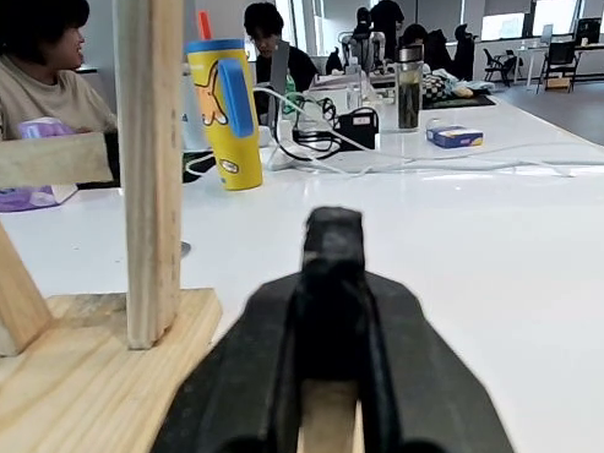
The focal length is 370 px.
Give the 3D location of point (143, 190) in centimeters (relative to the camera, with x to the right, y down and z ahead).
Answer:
(-7.5, -1.7, 18.5)

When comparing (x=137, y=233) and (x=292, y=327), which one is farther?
(x=137, y=233)

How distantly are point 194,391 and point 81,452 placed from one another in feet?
0.439

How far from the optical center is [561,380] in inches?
6.98

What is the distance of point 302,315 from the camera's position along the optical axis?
0.074 m

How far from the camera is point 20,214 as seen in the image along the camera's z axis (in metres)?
0.541

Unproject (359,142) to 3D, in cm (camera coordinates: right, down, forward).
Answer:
(11.1, -15.8, 72.8)

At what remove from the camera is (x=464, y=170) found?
49.9 centimetres

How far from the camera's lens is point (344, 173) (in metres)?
0.560

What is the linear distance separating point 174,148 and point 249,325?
0.467 feet

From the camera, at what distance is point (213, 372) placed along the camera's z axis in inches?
2.43

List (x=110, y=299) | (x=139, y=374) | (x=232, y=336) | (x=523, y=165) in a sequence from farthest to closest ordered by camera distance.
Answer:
(x=523, y=165)
(x=110, y=299)
(x=139, y=374)
(x=232, y=336)

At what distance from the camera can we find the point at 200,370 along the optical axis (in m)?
0.063

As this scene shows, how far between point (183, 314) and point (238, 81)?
0.391 m

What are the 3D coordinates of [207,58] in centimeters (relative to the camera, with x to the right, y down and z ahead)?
(-12.2, -21.7, 52.3)

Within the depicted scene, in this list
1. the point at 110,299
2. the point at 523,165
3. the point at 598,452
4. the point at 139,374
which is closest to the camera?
the point at 598,452

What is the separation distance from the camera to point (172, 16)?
17.1 centimetres

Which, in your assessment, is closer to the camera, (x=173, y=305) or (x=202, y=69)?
(x=173, y=305)

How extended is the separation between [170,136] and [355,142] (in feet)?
1.844

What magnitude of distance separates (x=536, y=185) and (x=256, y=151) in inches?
14.46

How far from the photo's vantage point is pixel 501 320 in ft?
0.733

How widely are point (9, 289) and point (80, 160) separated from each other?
0.306 feet

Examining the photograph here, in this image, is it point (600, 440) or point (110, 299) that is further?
point (110, 299)
